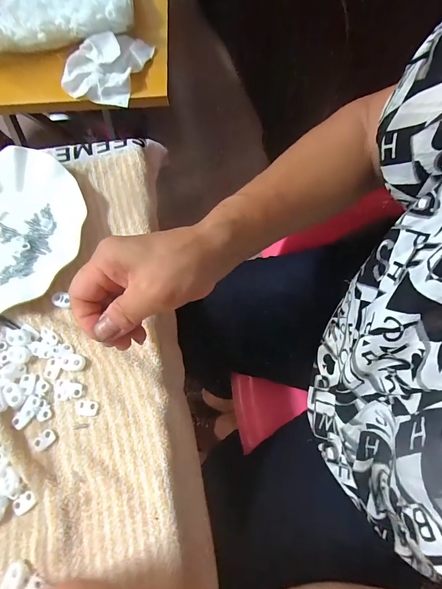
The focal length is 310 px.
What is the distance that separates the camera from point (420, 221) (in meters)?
0.200

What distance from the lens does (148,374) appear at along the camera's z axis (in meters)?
0.282

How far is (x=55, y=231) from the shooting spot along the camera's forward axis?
33.0 centimetres

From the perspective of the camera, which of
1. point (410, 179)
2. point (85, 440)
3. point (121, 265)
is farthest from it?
point (85, 440)

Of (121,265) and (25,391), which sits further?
(25,391)

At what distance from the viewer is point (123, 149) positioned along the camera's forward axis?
36.9 cm

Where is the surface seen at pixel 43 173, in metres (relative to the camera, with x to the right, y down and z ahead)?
(-0.193, -0.131, 0.340)

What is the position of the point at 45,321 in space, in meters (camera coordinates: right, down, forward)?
(-0.166, 0.026, 0.295)

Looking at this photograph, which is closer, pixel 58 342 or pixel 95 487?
pixel 95 487

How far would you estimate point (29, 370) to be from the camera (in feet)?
0.949

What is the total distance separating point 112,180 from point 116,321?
209 mm

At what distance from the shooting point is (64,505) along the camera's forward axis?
0.823ft

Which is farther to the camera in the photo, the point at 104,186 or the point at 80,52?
the point at 80,52

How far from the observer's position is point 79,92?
0.392m

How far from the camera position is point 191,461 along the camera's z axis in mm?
329

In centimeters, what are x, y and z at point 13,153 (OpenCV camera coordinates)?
(-22.4, -15.3, 33.9)

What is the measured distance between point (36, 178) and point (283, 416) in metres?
0.436

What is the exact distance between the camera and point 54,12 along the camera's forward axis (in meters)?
0.397

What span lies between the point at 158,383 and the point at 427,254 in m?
0.229

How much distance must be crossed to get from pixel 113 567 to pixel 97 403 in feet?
0.402

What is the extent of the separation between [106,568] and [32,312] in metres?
0.222

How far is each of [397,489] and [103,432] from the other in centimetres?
22.9

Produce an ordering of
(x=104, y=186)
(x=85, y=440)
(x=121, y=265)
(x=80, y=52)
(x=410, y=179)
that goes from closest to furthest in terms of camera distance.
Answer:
(x=121, y=265) → (x=410, y=179) → (x=85, y=440) → (x=104, y=186) → (x=80, y=52)
